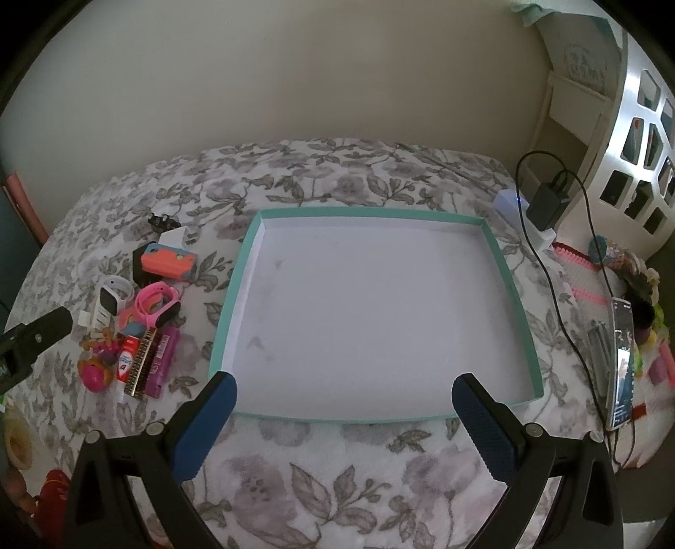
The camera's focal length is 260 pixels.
(1) how far away is the surface at (419, 256) from the camera in this shot
A) 143 mm
B) 290 mm
C) 70 mm
Solution: B) 290 mm
(2) ok so the surface at (424, 344) and the surface at (400, 85), which one is further away from the camera in this shot
A) the surface at (424, 344)
B) the surface at (400, 85)
Solution: B) the surface at (400, 85)
(3) Check: the surface at (182, 352) nearer than 90 mm to camera?
A) Yes
B) No
Solution: B) No
(4) For this image, determine the depth of the surface at (488, 486).
A) 84 mm
B) 154 mm
Solution: B) 154 mm
(5) More than 500 mm between the camera and the surface at (297, 366)?
A) No
B) Yes
Solution: A) No
(6) Estimate the camera's range to the surface at (124, 275).
A) 286 mm
B) 158 mm
Solution: A) 286 mm
(7) Judging from the image, how far is the surface at (182, 352) from the surface at (424, 344)?
A) 242 mm
B) 65 mm
C) 125 mm
D) 466 mm
Solution: A) 242 mm
